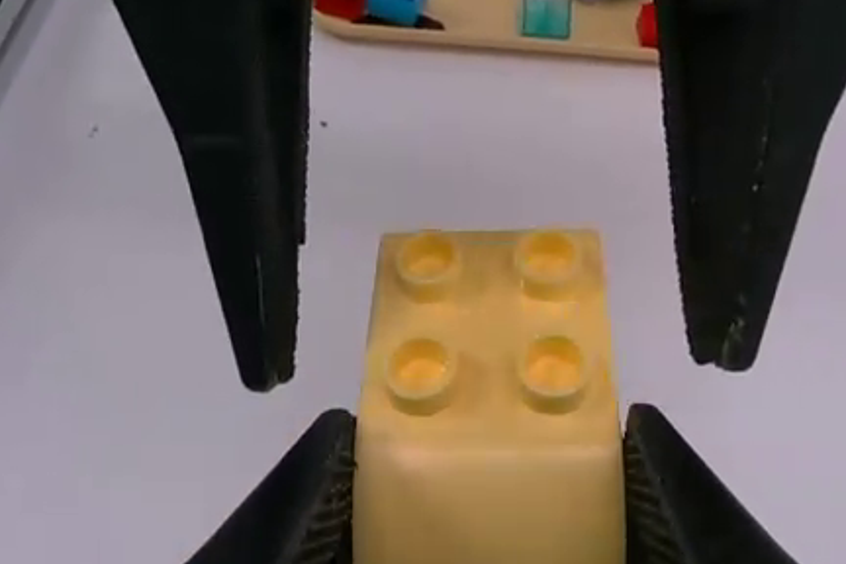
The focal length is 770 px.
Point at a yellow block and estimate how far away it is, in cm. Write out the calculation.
Pixel: (488, 437)
Edge pixels: (356, 431), (616, 429)
Span in the image = √((616 − 356)² + (431 − 429)²) = 260 px
True span ≈ 3.0 cm
Depth = focal length × true span / span in the image = 770 × 3.0 / 260 = 8.9 cm
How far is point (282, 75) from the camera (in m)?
0.12
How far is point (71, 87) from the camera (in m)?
0.44
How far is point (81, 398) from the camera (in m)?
0.33
